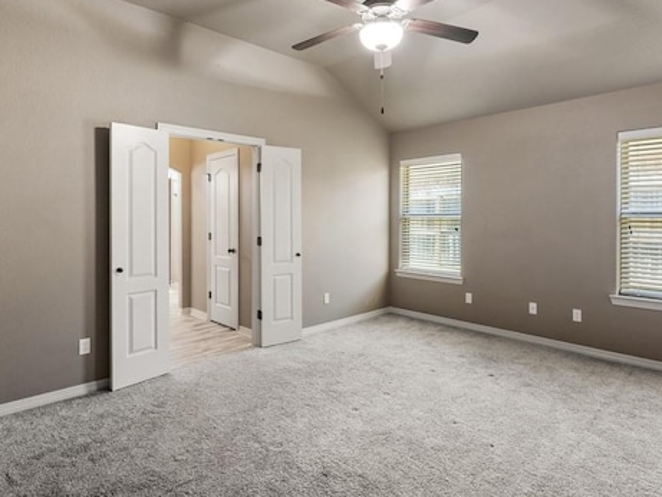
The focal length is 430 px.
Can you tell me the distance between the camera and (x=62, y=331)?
3.33 m

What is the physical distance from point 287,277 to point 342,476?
8.72 ft

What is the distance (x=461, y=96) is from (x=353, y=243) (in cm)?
217

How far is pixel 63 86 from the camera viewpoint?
10.7 ft

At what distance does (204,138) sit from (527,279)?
147 inches

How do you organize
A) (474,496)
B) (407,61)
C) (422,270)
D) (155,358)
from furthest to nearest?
(422,270), (407,61), (155,358), (474,496)

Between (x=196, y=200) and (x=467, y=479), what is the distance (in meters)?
4.86

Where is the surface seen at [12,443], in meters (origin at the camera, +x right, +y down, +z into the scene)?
(-1.96, 1.19, 2.70)

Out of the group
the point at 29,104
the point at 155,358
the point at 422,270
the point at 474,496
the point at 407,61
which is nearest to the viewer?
the point at 474,496

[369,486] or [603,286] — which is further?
[603,286]

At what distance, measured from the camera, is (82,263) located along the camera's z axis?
3.41 meters

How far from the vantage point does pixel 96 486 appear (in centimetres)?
226

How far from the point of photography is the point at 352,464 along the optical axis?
2.45 m

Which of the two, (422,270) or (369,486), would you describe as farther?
(422,270)

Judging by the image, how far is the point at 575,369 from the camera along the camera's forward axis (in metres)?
3.92

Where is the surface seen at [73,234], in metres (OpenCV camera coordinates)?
(-2.00, -0.11, 3.35)

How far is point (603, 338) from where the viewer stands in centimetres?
423

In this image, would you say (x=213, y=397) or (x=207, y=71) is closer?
(x=213, y=397)

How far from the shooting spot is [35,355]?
10.5 feet

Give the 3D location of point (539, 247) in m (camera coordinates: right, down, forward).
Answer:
(2.26, -0.01, 4.67)

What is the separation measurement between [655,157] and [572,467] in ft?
9.86

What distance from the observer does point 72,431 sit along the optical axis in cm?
284

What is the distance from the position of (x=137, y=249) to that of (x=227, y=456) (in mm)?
1875
